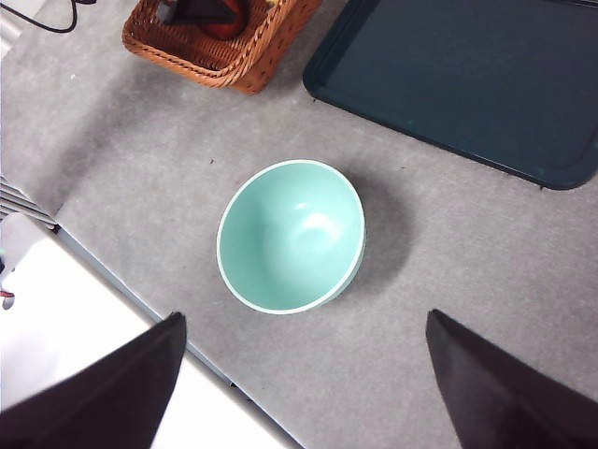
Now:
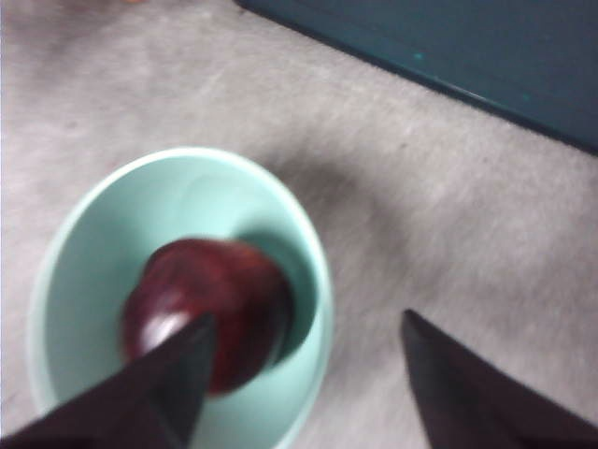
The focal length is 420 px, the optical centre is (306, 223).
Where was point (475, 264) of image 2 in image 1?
[439, 224]
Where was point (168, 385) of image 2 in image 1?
on the gripper
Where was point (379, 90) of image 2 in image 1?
[390, 139]
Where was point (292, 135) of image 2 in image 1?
[342, 163]
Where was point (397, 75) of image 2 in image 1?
[400, 132]
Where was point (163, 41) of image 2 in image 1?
[268, 115]
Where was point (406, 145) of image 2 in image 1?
[404, 167]
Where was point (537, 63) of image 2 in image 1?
[470, 125]
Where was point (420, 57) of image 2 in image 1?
[411, 123]
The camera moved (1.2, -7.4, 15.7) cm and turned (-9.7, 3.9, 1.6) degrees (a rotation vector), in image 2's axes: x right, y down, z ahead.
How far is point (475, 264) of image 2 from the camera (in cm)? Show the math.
In image 1: (439, 224)
Lens distortion: small
Without the rotation = (439, 224) rotated by (9.7, -3.9, -1.6) degrees = (409, 150)
Shift in y = 150 − 264 = -114 px
Pixels from centre = 150 − 223 = -73 px
Depth = (focal length × move down − pixels from centre × move ahead) / shift = (420 × (-7.4) − (-73) × 15.7) / (-114) = (-3108 − (-1146.1)) / (-114) = -1961.9 / (-114) = 17.2 cm
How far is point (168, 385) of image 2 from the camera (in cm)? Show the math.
In image 1: it moves with the camera, so can't triangulate
Depth ≈ 9.0 cm
